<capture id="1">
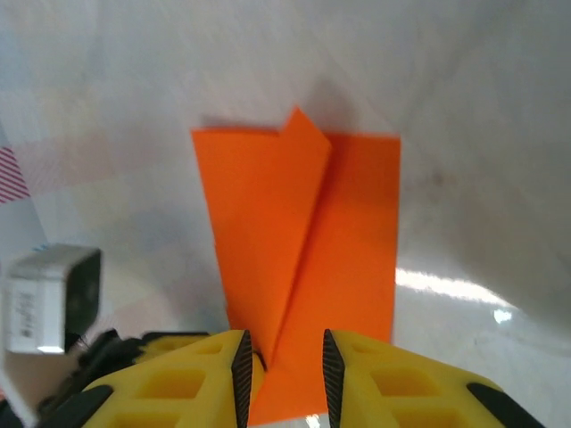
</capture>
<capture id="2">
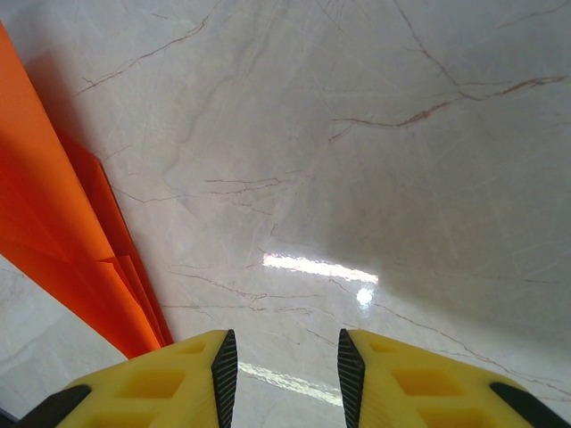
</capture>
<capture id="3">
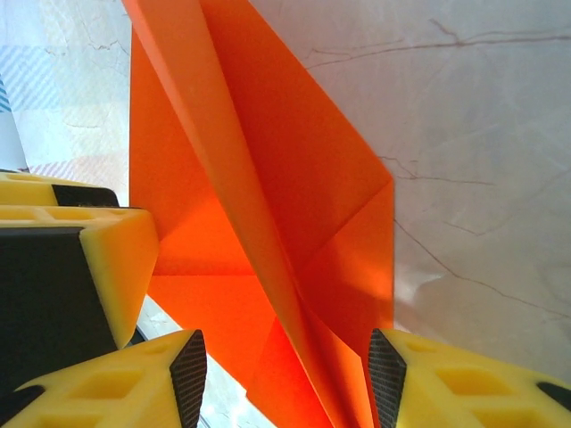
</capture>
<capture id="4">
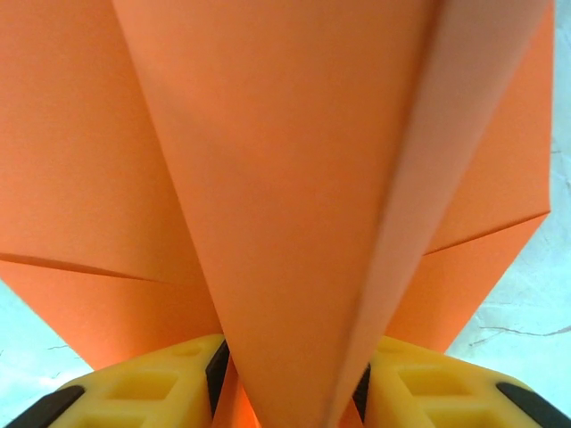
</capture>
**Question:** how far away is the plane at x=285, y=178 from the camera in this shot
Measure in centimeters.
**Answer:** 5.4

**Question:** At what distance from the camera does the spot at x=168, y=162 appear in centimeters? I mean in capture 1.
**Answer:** 19.8

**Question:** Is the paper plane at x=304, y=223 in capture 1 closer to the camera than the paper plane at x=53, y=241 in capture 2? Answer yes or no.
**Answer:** Yes.

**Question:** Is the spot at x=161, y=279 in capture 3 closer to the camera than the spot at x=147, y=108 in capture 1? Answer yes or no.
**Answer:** Yes.

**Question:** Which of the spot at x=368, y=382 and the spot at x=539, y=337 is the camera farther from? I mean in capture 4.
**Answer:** spot at x=539, y=337

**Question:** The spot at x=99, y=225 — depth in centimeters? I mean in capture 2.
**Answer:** 14.9

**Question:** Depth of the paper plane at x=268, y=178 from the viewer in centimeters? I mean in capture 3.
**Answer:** 10.8

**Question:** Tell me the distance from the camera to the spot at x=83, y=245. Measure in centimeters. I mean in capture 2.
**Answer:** 15.6

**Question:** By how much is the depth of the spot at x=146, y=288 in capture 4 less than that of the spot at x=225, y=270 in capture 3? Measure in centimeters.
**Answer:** 5.3

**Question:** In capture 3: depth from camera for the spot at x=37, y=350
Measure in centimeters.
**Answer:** 7.5

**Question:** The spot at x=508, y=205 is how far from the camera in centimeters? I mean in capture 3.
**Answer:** 7.1

